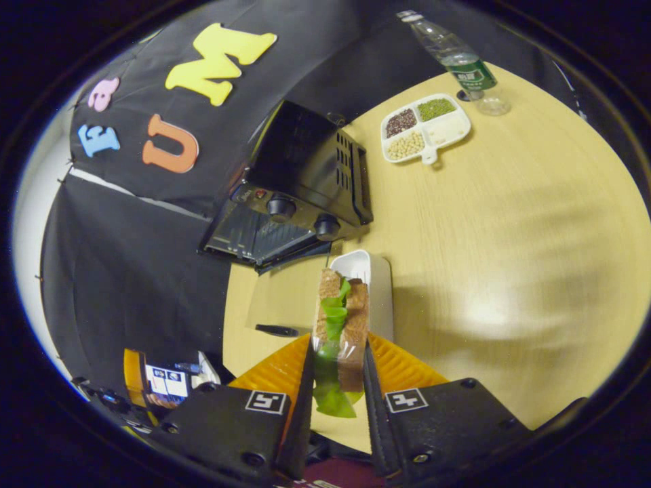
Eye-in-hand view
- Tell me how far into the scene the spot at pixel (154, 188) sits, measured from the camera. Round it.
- ~0.85m
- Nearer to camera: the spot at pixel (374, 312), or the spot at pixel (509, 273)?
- the spot at pixel (509, 273)
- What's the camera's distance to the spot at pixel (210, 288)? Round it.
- ~1.19m
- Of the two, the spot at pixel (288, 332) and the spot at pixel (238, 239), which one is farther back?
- the spot at pixel (238, 239)
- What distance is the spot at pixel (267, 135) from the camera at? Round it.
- ~0.25m
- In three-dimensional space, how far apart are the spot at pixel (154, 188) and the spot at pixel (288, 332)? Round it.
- ~1.10m
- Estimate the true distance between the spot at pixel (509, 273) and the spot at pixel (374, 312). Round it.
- ~0.15m
